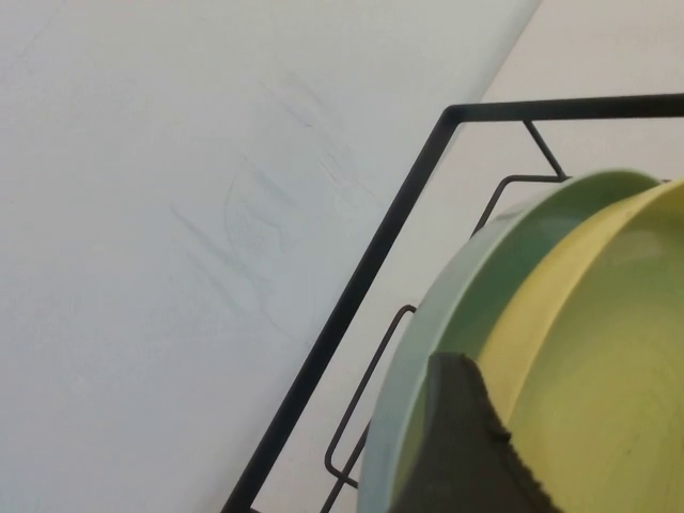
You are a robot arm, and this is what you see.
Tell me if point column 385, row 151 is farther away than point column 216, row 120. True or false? true
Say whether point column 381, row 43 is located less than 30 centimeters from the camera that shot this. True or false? false
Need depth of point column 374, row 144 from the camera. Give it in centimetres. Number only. 45.8
